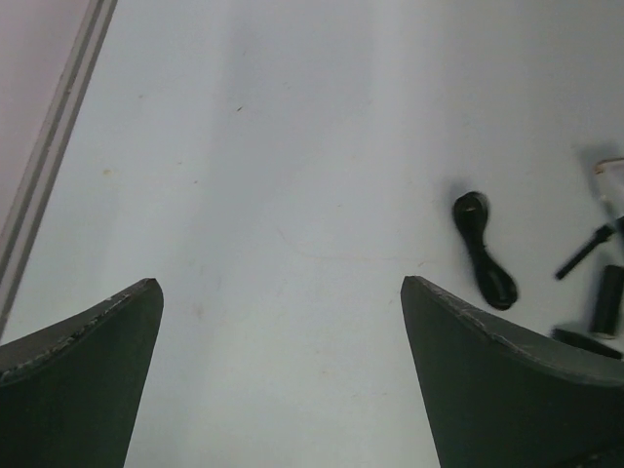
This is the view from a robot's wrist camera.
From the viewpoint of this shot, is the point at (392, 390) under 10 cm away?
No
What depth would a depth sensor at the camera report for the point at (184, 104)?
43.9 cm
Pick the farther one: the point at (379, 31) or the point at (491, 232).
The point at (379, 31)
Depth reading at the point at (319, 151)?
42.8 cm
